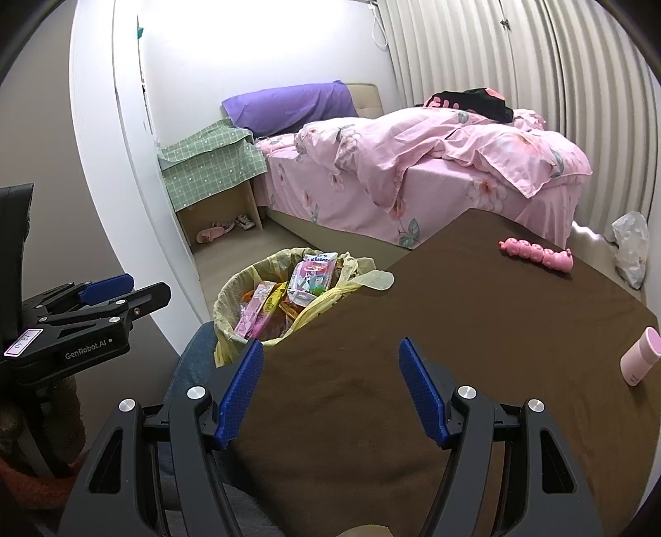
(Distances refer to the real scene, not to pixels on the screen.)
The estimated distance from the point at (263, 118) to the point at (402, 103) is 1.66 metres.
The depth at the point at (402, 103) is 2.30 metres.
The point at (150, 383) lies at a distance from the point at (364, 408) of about 0.38 metres.
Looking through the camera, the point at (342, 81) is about 1.96 metres away.
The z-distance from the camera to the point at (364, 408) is 0.21 metres.
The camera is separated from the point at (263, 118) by 1.64 metres.
